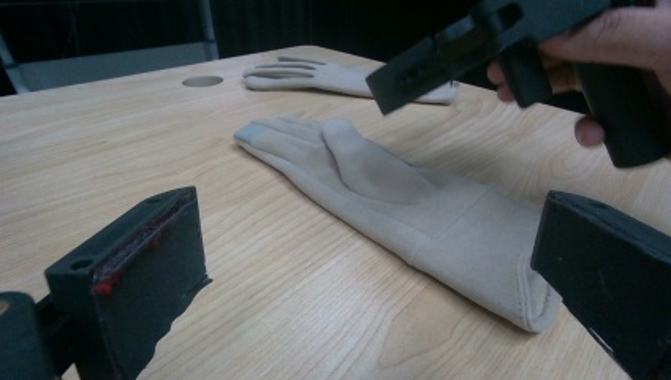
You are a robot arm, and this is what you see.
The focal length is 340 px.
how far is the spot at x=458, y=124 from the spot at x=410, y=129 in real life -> 0.051m
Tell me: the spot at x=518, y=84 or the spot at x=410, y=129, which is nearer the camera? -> The spot at x=518, y=84
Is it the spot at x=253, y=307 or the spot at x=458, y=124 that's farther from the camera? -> The spot at x=458, y=124
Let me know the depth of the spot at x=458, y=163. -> 0.272m
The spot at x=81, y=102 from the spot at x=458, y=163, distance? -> 0.385m
